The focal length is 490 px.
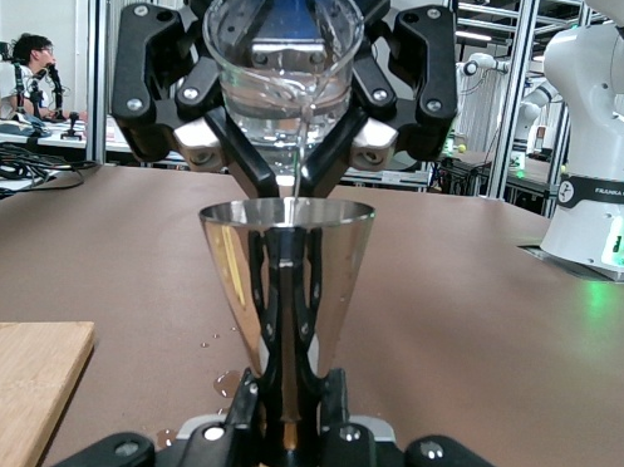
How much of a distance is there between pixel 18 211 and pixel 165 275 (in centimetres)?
37.2

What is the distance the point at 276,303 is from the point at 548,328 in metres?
0.510

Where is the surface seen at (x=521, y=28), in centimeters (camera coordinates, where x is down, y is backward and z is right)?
(-58.3, -133.5, 59.5)

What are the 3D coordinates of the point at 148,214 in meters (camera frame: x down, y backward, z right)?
(-0.035, -0.865, -0.288)

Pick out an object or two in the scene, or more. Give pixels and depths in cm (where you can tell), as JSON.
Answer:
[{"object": "measuring cup", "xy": [288, 270], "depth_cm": 11.4}, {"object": "glass cup", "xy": [284, 44]}]

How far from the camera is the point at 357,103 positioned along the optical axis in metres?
0.203

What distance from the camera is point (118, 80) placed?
0.661 feet

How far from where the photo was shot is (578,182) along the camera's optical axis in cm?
77.6

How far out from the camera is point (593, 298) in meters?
0.661

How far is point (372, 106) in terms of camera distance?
198 millimetres

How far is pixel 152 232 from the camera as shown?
74.9 centimetres

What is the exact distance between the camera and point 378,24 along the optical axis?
218 mm

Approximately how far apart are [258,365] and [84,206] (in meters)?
0.838

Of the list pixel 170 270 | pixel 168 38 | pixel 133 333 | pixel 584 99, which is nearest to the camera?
pixel 168 38

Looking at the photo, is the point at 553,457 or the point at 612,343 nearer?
the point at 553,457

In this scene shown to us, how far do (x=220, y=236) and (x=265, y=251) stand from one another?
0.014 metres

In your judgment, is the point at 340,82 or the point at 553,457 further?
the point at 553,457

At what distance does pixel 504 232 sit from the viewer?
1.038 meters
